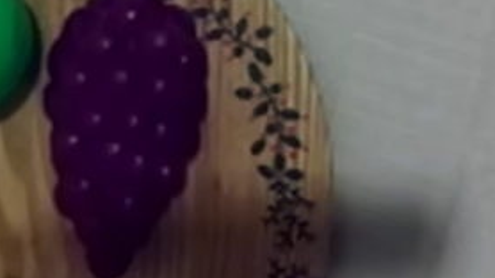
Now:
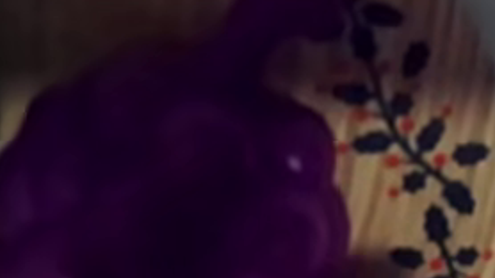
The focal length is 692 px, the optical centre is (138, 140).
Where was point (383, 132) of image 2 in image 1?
[217, 29]
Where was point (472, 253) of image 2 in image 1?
[278, 86]
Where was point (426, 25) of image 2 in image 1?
out of view
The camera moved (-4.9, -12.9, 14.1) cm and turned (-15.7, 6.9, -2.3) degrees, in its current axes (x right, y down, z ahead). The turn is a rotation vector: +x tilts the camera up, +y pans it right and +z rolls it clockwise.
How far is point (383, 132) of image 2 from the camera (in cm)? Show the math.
Same point in image 1: (217, 29)
Lens distortion: too large to triangulate
Depth by eye ≈ 14.2 cm
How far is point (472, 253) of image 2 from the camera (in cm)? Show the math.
Same point in image 1: (278, 86)
Lens distortion: too large to triangulate
Depth by eye ≈ 14.6 cm
